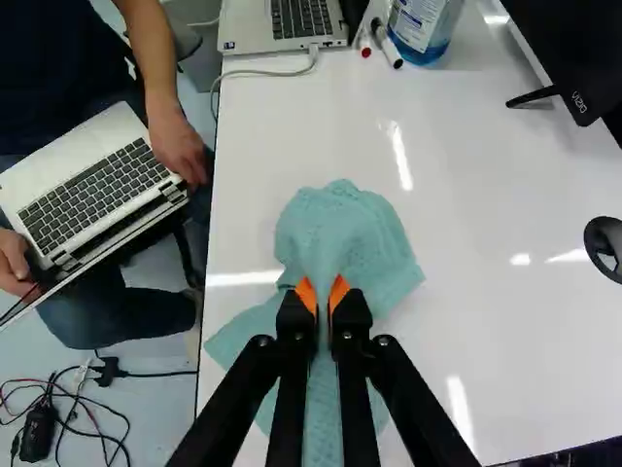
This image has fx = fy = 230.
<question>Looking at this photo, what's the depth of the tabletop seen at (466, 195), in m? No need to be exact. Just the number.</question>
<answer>0.30</answer>
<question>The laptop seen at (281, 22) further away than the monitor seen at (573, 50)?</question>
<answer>yes</answer>
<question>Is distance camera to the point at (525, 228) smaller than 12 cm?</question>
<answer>no</answer>
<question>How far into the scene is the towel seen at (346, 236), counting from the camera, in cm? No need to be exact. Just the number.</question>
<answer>17</answer>
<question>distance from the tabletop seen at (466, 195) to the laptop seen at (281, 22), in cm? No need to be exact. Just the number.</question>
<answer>43</answer>
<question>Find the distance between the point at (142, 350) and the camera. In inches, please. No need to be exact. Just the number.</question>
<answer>37</answer>
